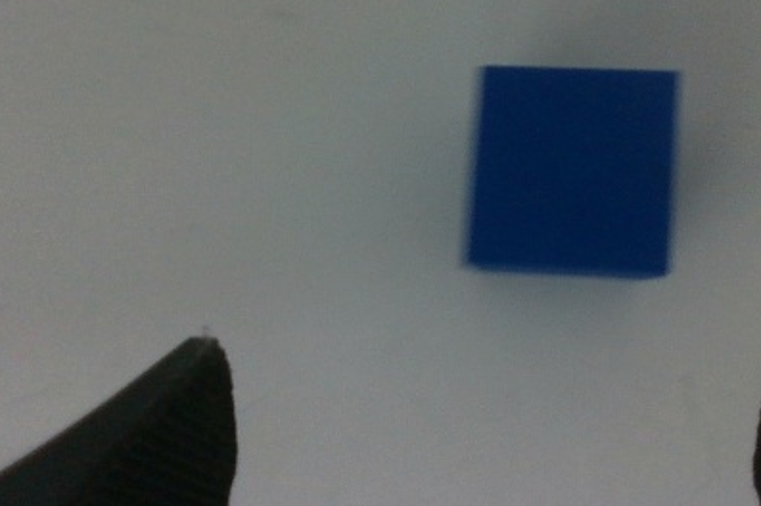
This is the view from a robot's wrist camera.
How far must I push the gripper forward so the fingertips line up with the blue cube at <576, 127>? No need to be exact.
Approximately 10 cm.

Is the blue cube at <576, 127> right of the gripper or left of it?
Right.

